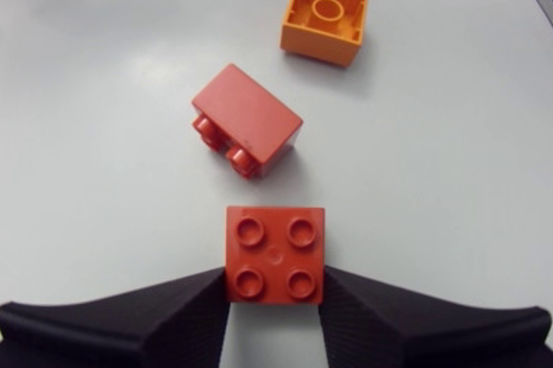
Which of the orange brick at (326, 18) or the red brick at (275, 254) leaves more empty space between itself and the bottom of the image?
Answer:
the orange brick
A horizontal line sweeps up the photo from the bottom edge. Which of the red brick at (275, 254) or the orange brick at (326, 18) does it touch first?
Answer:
the red brick
